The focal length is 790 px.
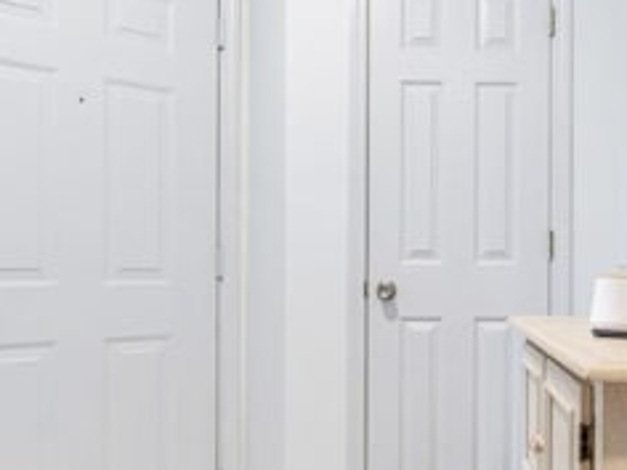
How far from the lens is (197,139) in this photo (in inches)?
110

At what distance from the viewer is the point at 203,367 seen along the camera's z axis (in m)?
2.77

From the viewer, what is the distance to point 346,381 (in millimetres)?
2628

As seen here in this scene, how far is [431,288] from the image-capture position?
2599 millimetres

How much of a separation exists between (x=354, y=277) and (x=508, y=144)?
2.22 ft

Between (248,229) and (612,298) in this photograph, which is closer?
(612,298)

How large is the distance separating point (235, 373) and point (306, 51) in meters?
1.11

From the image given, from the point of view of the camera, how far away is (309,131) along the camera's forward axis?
268 centimetres

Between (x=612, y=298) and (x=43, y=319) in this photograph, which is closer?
(x=612, y=298)

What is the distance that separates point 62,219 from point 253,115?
716 mm

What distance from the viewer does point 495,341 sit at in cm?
256

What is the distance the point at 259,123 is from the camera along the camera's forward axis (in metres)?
2.82

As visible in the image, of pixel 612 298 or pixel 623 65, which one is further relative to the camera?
pixel 623 65

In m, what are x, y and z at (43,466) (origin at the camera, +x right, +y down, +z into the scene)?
(-0.77, 0.68, 2.50)

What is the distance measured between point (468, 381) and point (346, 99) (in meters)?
1.02

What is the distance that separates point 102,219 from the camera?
261cm

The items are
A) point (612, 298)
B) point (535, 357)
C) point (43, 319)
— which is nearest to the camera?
point (612, 298)

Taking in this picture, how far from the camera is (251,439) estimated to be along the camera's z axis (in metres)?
2.80

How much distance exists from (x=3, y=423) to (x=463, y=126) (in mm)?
1640

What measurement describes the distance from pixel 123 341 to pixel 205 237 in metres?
0.43

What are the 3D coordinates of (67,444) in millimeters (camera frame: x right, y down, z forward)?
(-712, 634, 2537)

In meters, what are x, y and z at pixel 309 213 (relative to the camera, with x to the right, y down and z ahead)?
(0.00, -0.07, 2.68)

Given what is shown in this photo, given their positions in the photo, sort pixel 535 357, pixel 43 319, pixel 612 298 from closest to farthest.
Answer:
pixel 612 298 → pixel 535 357 → pixel 43 319
